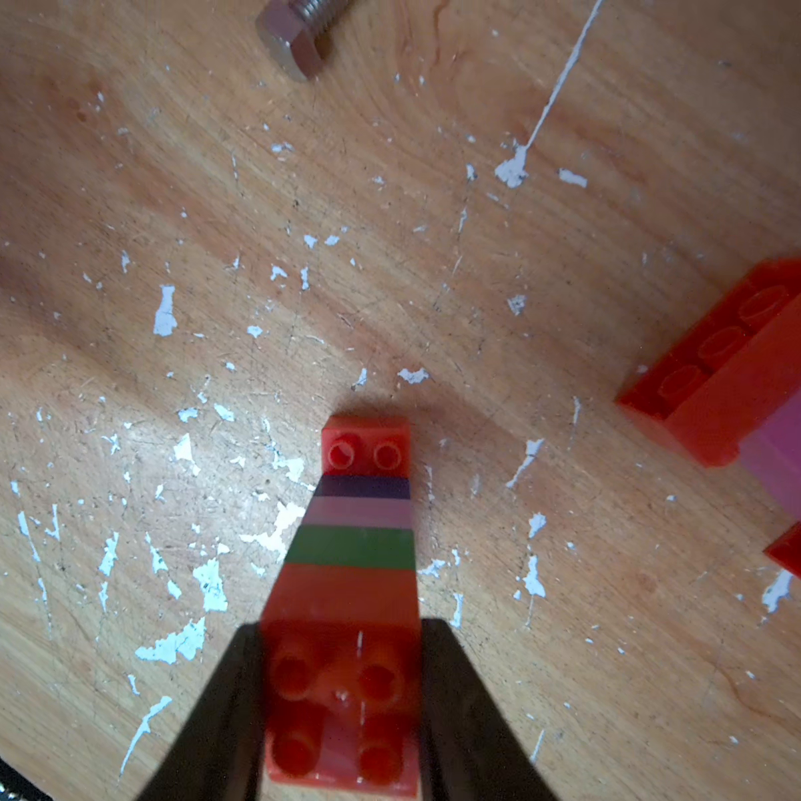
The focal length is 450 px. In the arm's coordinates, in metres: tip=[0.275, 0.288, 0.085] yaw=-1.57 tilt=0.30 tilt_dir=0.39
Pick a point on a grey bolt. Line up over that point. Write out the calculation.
Grey bolt: pixel (296, 29)
Where the gripper would land: (346, 647)
Offset right in the image ≈ -0.023 m
Offset up in the image ≈ 0.141 m
Image right, in the arm's axes = (cos(yaw), sin(yaw)) = (cos(-1.57), sin(-1.57)) = (0.001, -1.000)
Image up, in the arm's axes = (-sin(yaw), cos(yaw)) = (1.000, 0.001)
Move = offset right × image right + offset up × image up = -0.023 × (0.001, -1.000) + 0.141 × (1.000, 0.001) = (0.141, 0.023) m
New position = tip + move = (0.275, 0.288) + (0.141, 0.023) = (0.416, 0.311) m
Length of the move = √(0.141² + 0.023²) = 0.143 m
Lined up before the move (within 0.02 m)? 0.143 ≥ 0.02, so no
